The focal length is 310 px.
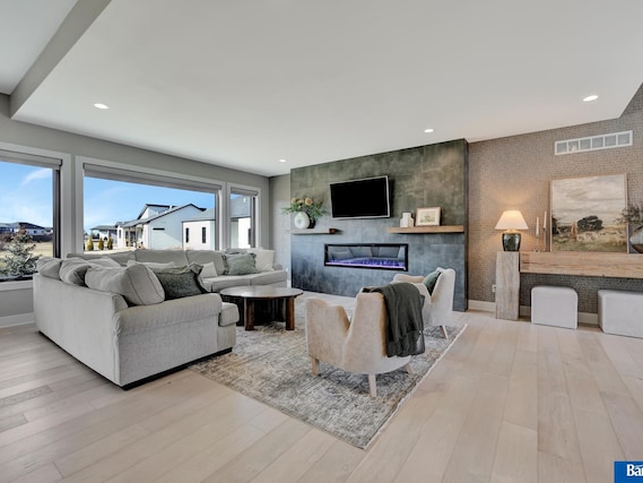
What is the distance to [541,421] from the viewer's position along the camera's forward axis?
71.4 inches

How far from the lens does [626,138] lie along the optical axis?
3677 millimetres

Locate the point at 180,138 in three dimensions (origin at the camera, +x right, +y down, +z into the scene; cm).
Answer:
(-211, -155, 471)

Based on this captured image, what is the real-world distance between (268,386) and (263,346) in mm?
863

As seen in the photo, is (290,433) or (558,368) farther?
(558,368)

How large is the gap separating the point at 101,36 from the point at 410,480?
3.48m

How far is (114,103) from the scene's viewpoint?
3531 millimetres

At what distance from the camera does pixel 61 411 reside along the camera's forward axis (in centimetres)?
208

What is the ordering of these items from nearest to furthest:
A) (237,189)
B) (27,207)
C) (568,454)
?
(568,454), (27,207), (237,189)

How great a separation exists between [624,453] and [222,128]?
4798mm

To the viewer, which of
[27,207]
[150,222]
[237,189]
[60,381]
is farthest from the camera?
[237,189]

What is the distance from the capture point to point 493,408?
6.43ft

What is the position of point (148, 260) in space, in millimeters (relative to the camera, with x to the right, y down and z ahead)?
(-2633, 291, 4826)

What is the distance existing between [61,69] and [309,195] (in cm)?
416

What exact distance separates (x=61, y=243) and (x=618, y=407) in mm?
6252

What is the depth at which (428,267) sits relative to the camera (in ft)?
16.0

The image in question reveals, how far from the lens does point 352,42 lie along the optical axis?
2340 millimetres

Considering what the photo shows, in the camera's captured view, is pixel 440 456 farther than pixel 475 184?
No

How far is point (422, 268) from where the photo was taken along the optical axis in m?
4.96

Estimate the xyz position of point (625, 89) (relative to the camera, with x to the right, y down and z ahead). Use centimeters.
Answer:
(309, -154, 297)

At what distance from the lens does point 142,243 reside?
5.69 metres

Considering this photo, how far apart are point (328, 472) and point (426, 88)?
3.23m
